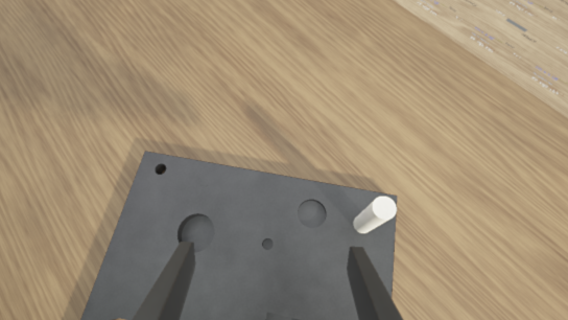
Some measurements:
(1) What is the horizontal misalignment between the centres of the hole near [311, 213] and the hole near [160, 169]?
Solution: 10.9 cm
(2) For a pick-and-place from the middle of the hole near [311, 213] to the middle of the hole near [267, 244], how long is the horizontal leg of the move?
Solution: 3.4 cm
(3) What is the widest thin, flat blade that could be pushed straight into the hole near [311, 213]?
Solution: 1.8 cm
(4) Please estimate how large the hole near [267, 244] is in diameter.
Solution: 0.7 cm
